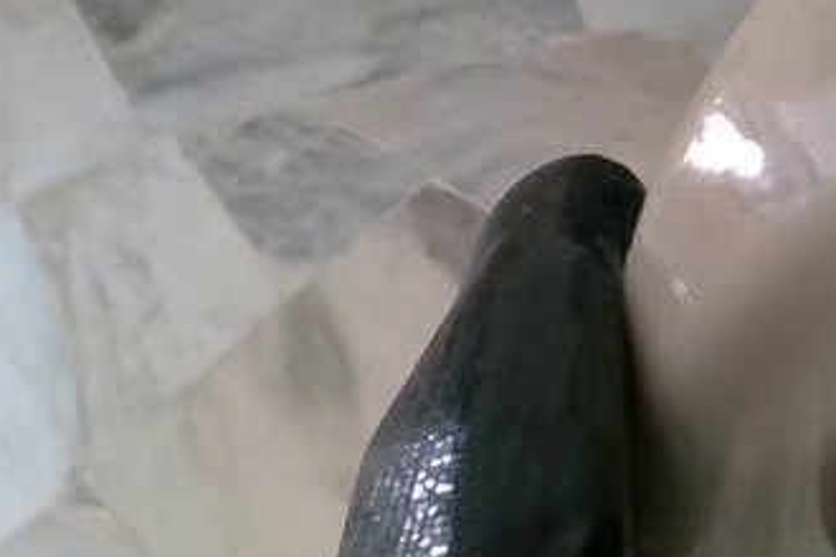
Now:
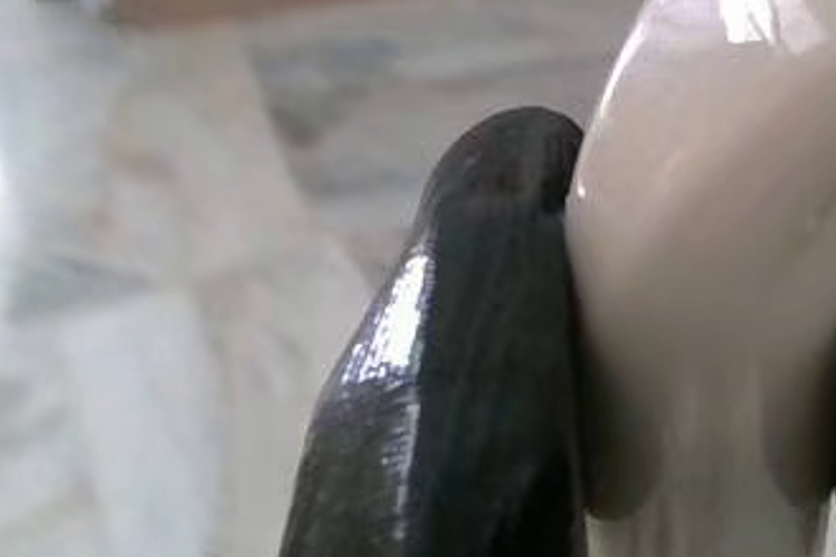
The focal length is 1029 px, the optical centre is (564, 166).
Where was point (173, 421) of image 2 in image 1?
[14, 352]
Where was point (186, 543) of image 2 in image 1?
[44, 475]
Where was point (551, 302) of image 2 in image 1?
on the gripper
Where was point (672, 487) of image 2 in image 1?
on the gripper
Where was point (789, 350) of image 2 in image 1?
on the gripper
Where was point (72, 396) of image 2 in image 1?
out of view
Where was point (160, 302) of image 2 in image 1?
out of view
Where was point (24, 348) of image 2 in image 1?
out of view
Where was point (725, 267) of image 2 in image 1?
moved
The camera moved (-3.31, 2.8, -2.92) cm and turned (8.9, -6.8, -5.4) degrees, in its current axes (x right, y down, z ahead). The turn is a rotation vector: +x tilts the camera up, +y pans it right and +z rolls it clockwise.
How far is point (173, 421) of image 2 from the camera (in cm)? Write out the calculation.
In image 1: (14, 352)
Lens distortion: small
Without the rotation = (14, 352) rotated by (-8.9, 6.8, 5.4) degrees = (124, 461)
Shift in x = 124 - 173 = -49 px
Pixels from centre = 124 - 564 = -440 px
Depth = (focal length * move right - pixels from centre * move ahead) / shift = (1029 * (-3.31) - (-440) * (-2.92)) / (-49) = (-3405.99 - 1284.8) / (-49) = -4690.79 / (-49) = 95.7 cm
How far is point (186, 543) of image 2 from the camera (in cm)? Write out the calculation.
In image 1: (44, 475)
Lens distortion: small
Without the rotation = (44, 475) rotated by (-8.9, 6.8, 5.4) degrees = (132, 591)
Shift in x = 132 - 186 = -54 px
Pixels from centre = 132 - 564 = -432 px
Depth = (focal length * move right - pixels from centre * move ahead) / shift = (1029 * (-3.31) - (-432) * (-2.92)) / (-54) = (-3405.99 - 1261.44) / (-54) = -4667.43 / (-54) = 86.4 cm
